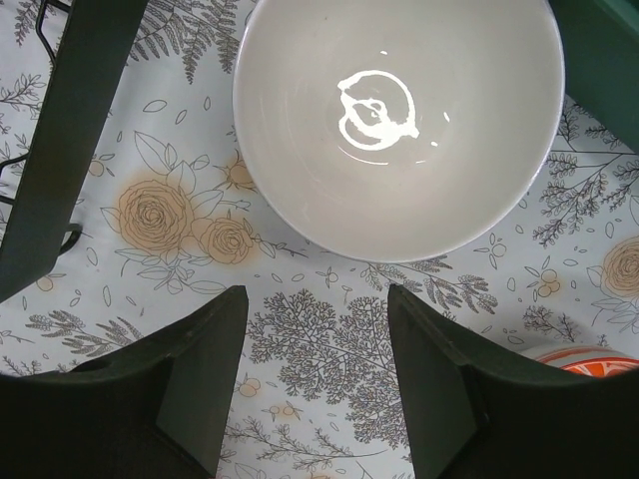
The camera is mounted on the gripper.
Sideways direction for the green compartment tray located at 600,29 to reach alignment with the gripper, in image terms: left.
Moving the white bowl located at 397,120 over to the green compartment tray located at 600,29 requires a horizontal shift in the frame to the right.
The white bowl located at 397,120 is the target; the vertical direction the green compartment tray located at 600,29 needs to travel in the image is down.
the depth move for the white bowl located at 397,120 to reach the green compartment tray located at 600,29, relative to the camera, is closer
